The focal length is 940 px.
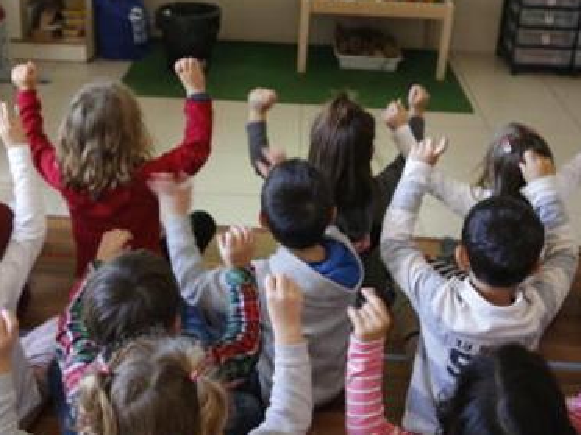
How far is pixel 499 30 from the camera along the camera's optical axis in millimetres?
6361

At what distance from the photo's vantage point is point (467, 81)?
19.0 ft

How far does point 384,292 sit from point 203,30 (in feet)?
10.5

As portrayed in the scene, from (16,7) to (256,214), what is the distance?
2.81 meters

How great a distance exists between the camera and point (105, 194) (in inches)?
102

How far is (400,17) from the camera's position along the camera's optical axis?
6199 millimetres

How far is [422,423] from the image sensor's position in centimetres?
231

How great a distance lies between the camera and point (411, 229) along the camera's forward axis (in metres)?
2.33

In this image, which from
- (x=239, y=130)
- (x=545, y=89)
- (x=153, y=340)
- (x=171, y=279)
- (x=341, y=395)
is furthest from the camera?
(x=545, y=89)

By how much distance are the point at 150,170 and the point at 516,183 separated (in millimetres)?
1038

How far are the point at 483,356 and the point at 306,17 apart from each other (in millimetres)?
4391

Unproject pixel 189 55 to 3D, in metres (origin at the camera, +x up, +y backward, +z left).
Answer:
(0.96, -5.70, 0.61)

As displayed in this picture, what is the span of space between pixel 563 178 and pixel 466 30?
12.4ft

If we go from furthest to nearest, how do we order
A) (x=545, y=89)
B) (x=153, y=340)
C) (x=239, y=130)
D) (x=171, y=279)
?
(x=545, y=89) > (x=239, y=130) > (x=171, y=279) > (x=153, y=340)

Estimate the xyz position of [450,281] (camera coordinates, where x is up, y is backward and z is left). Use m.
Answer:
(-0.14, -2.12, -0.35)

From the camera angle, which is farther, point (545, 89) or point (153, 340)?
point (545, 89)

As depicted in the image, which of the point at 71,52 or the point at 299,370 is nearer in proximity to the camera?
the point at 299,370

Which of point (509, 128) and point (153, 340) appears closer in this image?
point (153, 340)

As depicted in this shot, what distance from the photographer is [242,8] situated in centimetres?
633

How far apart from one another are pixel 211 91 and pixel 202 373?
4011 mm

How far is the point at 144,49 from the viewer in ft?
19.6

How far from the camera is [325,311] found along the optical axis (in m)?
2.29

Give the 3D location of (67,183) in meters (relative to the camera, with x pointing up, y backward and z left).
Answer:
(0.09, -2.60, 0.62)
